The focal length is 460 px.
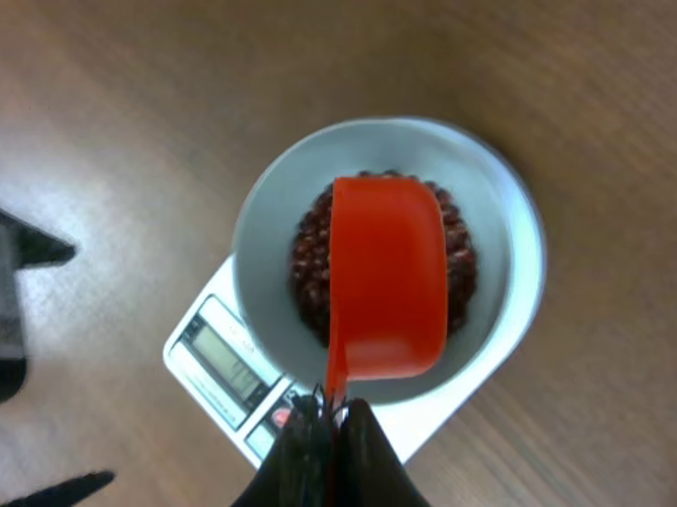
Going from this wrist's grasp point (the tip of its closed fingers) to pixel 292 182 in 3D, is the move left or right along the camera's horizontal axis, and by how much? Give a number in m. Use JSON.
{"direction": "left", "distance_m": 0.022}

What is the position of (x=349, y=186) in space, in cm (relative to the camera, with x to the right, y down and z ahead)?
(0.3, -1.9, 12.8)

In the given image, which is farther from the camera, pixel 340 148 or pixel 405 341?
pixel 340 148

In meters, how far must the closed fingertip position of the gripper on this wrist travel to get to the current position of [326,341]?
0.135

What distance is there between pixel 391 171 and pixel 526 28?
0.420 feet

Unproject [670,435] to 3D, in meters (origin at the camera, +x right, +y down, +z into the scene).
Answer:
(0.167, 0.092, 0.227)

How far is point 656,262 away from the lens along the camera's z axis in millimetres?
234

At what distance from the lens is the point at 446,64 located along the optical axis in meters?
0.272

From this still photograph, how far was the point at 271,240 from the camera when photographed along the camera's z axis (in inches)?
8.98

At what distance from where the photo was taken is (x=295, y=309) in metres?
0.236

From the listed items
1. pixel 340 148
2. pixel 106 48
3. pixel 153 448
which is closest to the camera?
pixel 340 148

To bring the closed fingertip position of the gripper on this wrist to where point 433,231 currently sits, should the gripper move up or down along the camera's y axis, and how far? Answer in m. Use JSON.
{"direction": "up", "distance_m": 0.041}

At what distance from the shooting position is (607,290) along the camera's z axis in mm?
239

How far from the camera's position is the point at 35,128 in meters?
0.362

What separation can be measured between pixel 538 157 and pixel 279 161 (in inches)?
5.79

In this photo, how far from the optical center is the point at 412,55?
0.279 m

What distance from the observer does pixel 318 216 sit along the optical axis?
23.8cm

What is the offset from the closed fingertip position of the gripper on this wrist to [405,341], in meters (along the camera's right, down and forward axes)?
(0.017, -0.012, 0.024)

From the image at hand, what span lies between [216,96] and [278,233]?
141 mm

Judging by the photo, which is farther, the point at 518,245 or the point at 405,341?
the point at 518,245

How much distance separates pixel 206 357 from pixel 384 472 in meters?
0.241

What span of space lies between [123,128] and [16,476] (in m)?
0.275

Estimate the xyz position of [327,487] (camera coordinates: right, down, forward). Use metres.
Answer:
(-0.002, 0.037, 0.073)

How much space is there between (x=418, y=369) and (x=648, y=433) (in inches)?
7.14

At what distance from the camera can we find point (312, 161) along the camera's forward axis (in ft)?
0.699

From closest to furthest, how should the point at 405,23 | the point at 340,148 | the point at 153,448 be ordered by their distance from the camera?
the point at 340,148, the point at 405,23, the point at 153,448
